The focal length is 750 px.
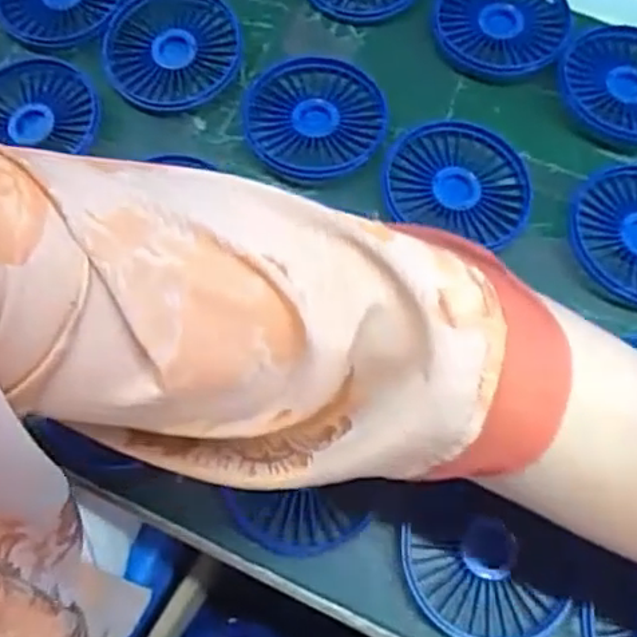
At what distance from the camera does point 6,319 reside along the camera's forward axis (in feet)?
0.618

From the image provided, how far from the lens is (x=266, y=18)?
1.587 ft

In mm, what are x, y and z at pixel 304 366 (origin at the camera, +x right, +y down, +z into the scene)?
(-4, 14, 221)

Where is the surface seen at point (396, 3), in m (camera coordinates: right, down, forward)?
(0.051, -0.205, 0.476)

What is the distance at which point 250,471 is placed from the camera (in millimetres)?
255

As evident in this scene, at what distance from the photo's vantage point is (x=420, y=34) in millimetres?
473

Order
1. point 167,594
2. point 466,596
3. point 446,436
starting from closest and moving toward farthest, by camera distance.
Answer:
point 446,436
point 466,596
point 167,594

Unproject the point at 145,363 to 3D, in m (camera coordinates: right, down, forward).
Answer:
(-0.046, 0.012, 0.200)

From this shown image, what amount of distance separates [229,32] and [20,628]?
359mm

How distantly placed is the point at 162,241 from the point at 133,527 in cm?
37.7

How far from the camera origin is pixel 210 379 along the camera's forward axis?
0.688 ft

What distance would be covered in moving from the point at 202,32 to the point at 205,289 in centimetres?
32.0

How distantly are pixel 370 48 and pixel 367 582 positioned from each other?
1.049ft

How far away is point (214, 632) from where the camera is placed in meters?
0.663

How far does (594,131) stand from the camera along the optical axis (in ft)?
1.475

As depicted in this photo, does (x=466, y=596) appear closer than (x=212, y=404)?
No

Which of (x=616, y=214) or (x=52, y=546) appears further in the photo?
(x=616, y=214)

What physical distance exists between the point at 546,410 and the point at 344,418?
2.52 inches

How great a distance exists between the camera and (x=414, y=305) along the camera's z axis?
8.67 inches

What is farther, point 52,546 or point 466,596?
point 466,596

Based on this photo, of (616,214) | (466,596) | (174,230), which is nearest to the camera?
(174,230)

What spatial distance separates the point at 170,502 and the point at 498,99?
0.309 metres

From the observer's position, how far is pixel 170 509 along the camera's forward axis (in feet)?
1.306
